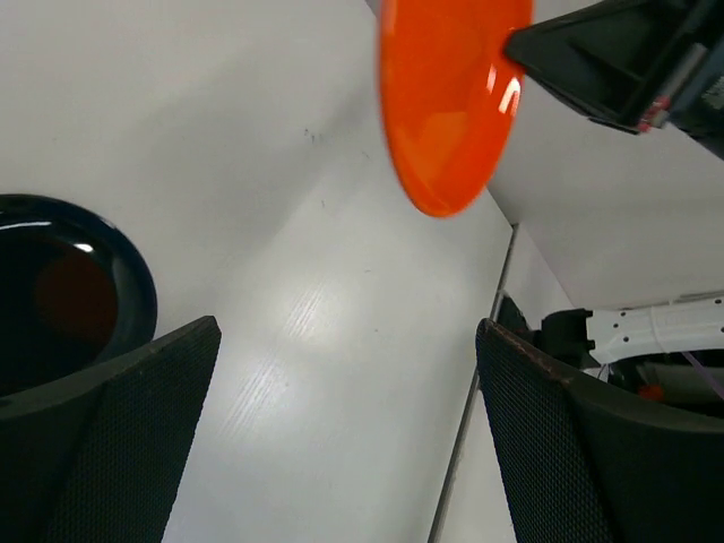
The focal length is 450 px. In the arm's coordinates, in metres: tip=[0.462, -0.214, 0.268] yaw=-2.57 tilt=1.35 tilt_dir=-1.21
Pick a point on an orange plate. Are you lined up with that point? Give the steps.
Orange plate: pixel (448, 82)
Where the gripper would land if lowered vertically: (120, 390)
Error right in the picture ≈ 0.048 m
Error up in the picture ≈ 0.128 m
Picture right, in the arm's axes = (cos(yaw), sin(yaw)) = (cos(-2.57), sin(-2.57)) = (-0.841, -0.541)
Picture up, in the arm's axes = (-sin(yaw), cos(yaw)) = (0.541, -0.841)
Move = error right × picture right + error up × picture up = 0.048 × (-0.841, -0.541) + 0.128 × (0.541, -0.841) = (0.029, -0.134) m
Goal = tip + move = (0.462, -0.214) + (0.029, -0.134) = (0.491, -0.348) m
Length of the move = √(0.029² + (-0.134)²) = 0.137 m
Lined up (within 0.02 m)? 0.137 ≥ 0.02, so no
